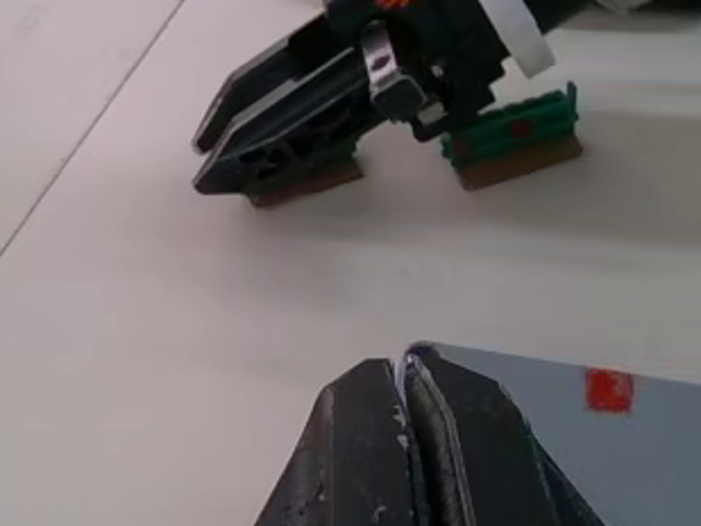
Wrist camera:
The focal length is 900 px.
(1) The surface at (411, 153) — depth?
A. 63.2 centimeters B. 17.5 centimeters C. 33.3 centimeters D. 120.2 centimeters
Solution: C
(2) I'd like the distance from the camera to the surface at (563, 434).
A. 57.9 centimeters B. 8.8 centimeters C. 16.5 centimeters D. 30.9 centimeters
Solution: C
(3) Note to self: check how much farther the surface at (366, 21) is from the camera than the surface at (375, 422).
A. 34.7 centimeters B. 19.6 centimeters
Solution: B
(4) How far do you reckon the surface at (411, 153) is from the surface at (563, 434)?
A. 18.3 centimeters B. 8.7 centimeters C. 4.1 centimeters D. 1.9 centimeters
Solution: A
